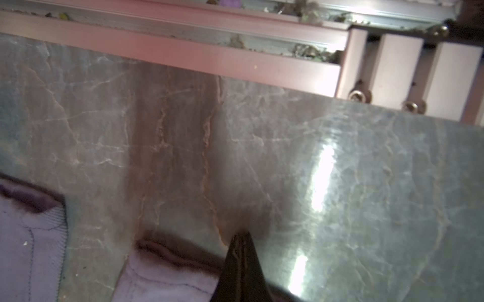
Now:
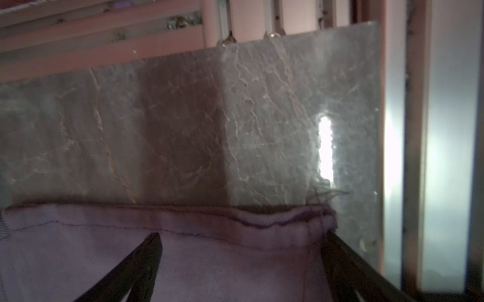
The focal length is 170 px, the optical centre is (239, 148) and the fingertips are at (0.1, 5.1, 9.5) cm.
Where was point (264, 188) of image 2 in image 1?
[369, 263]
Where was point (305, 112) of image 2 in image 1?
[444, 203]
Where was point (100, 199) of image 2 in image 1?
[177, 215]
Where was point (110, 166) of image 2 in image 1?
[202, 185]
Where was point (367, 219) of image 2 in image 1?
out of view
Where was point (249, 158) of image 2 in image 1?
[365, 227]
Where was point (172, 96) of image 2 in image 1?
[303, 137]
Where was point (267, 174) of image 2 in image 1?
[379, 249]
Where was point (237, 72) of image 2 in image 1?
[386, 138]
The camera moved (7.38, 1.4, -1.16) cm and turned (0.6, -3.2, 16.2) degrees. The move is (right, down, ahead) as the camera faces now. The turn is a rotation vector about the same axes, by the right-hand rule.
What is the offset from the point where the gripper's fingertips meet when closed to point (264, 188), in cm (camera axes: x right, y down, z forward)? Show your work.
In image 1: (369, 263)
Lens distortion: small
Corrected for the turn = (369, 263) rotated by (-0.6, 3.2, -16.2) degrees = (415, 227)
Disparity in x = 415 − 264 = 151 px
Pixels from centre = 415 − 239 = 176 px
Depth = (focal length × move right − pixels from centre × move ahead) / disparity = (170 × 7.38 − 176 × (-1.16)) / 151 = (1254.6 − (-204.16)) / 151 = 1458.76 / 151 = 9.7 cm
Right of the camera ≈ 1.4 cm
Down from the camera ≈ 2.1 cm
Offset = (right, down, depth) − fingertips = (1.4, 2.1, 9.7) − (0.1, 5.1, 9.5) = (1.3, -3.0, 0.2) cm
Between the fingers? no
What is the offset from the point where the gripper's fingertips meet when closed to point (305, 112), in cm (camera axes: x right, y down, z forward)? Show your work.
In image 1: (444, 203)
Lens distortion: small
Corrected for the turn = (444, 203) rotated by (-0.6, 3.2, -16.2) degrees = (478, 144)
Disparity in x = 478 − 305 = 173 px
Pixels from centre = 478 − 239 = 239 px
Depth = (focal length × move right − pixels from centre × move ahead) / disparity = (170 × 7.38 − 239 × (-1.16)) / 173 = (1254.6 − (-277.24)) / 173 = 1531.84 / 173 = 8.9 cm
Right of the camera ≈ 3.5 cm
Down from the camera ≈ -1.7 cm
Offset = (right, down, depth) − fingertips = (3.5, -1.7, 8.9) − (0.1, 5.1, 9.5) = (3.4, -6.8, -0.6) cm
Between the fingers? no
